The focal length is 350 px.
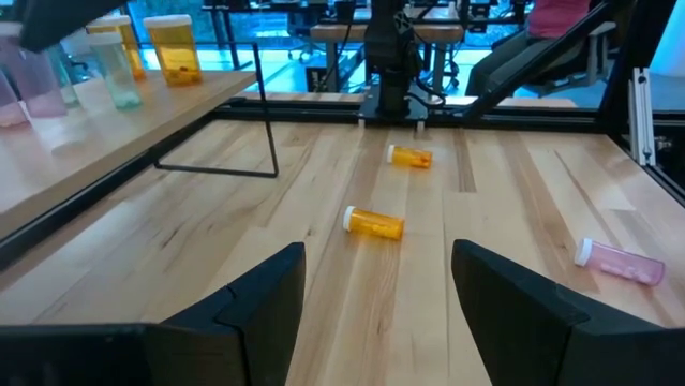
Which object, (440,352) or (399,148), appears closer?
(440,352)

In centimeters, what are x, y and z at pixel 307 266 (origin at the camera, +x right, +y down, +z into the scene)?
(-3.5, 7.3, 34.3)

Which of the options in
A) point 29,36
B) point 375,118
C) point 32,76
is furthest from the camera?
point 375,118

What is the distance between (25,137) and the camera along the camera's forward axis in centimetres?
26.7

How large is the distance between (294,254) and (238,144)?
0.542 metres

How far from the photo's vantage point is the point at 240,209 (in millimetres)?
434

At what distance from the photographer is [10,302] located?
1.047ft

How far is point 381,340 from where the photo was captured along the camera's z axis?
271mm

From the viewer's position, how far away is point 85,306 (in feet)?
1.022

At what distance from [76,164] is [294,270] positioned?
212 mm

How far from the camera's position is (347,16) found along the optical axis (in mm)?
1999

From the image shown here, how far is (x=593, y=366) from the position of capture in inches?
2.06

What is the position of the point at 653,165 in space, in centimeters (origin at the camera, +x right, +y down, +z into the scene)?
(43.5, -3.8, 47.6)

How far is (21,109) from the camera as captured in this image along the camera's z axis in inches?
11.55

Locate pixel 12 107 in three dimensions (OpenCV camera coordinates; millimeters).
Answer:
(-271, -70, 286)

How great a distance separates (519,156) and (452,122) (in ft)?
0.458

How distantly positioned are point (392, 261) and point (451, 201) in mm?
134

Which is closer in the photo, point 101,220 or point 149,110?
point 149,110

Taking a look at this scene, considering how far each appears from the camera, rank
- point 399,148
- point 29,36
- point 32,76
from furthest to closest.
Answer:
point 399,148, point 32,76, point 29,36

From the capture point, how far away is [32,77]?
252 mm

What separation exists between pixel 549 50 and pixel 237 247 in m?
0.543

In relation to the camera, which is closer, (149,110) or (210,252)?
(149,110)

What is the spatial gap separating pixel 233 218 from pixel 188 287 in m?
0.111
